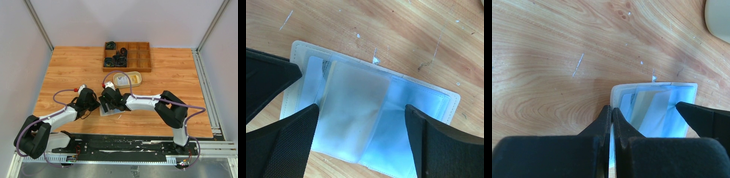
Can you tell how far the spot at x=298, y=118 is from the camera? (in meters) Reply in plain English.
The distance between the lens and the spot at x=298, y=118 is 0.107 m.
Can you measure the spot at x=347, y=46 to the spot at x=453, y=130? (in meters) Reply in plain English.
The spot at x=347, y=46 and the spot at x=453, y=130 are 0.112 m apart.
Work out how far the spot at x=469, y=30 is from the camera's viewpoint. (in meters) Reply in plain English.
The distance between the camera and the spot at x=469, y=30 comes out to 0.139 m.
